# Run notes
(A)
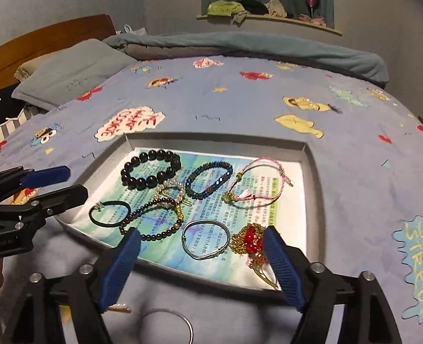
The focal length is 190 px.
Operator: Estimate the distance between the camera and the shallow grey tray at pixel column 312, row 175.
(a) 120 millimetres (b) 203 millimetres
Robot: (b)
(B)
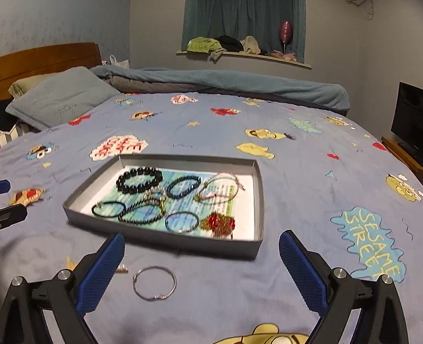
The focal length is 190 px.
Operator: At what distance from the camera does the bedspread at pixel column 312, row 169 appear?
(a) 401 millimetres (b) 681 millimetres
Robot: (a)
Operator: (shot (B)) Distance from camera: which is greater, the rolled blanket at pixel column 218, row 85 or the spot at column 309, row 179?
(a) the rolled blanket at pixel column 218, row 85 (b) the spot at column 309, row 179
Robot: (a)
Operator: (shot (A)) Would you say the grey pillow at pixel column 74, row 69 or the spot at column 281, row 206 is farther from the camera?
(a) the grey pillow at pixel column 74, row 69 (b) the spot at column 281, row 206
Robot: (a)
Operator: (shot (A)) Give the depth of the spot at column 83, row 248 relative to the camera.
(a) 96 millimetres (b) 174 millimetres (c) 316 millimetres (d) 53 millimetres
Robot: (b)
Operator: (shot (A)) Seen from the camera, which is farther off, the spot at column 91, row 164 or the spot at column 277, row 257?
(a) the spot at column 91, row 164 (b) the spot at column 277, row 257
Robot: (a)
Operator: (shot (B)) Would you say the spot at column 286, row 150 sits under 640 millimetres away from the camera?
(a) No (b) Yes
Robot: (b)
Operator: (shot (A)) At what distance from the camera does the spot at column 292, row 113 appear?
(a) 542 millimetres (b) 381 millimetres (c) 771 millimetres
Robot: (b)
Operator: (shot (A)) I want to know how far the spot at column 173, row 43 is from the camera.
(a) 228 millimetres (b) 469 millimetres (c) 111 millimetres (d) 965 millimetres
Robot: (d)
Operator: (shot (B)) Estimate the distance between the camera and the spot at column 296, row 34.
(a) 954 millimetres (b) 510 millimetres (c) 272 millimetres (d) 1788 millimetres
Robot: (d)
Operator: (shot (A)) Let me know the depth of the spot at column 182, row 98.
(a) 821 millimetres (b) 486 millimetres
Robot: (b)
